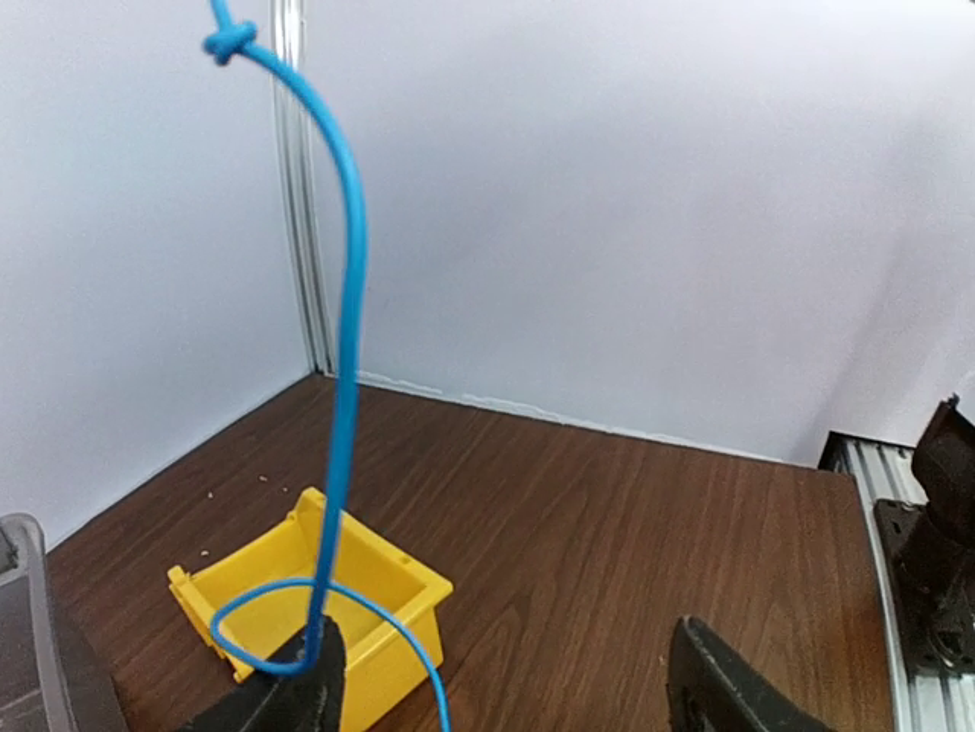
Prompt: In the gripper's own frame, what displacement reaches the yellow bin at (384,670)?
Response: Left by 7 cm, down by 16 cm, forward by 10 cm

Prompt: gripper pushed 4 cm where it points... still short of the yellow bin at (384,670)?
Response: Yes

